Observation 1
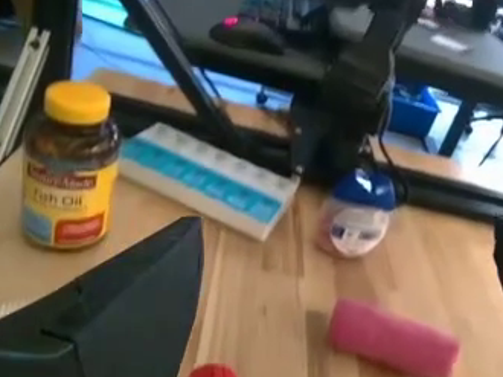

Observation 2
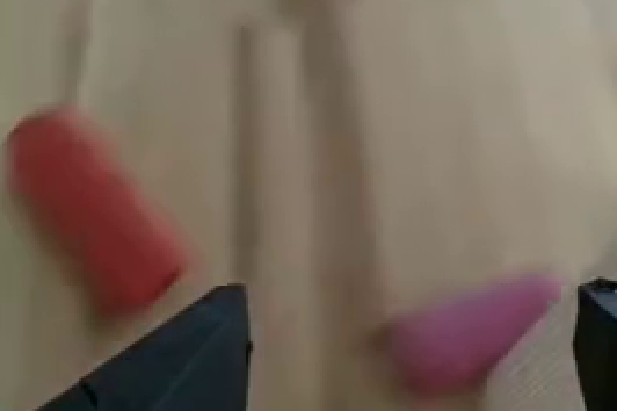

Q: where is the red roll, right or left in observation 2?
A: left
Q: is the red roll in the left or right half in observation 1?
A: right
